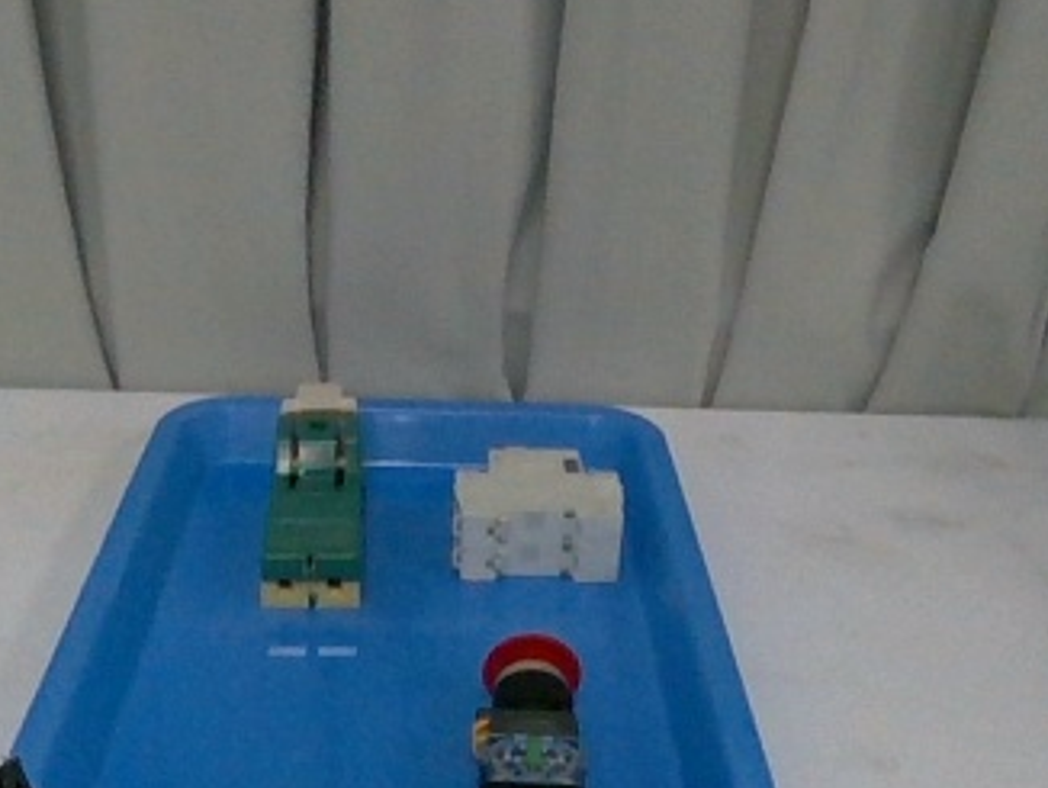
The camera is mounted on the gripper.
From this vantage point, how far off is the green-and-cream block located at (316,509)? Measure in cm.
58.4 cm
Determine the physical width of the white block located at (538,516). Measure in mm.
75 mm
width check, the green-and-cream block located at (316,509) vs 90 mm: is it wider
no
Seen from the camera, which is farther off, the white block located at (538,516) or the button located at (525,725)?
the white block
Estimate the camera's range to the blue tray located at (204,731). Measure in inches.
19.7 in
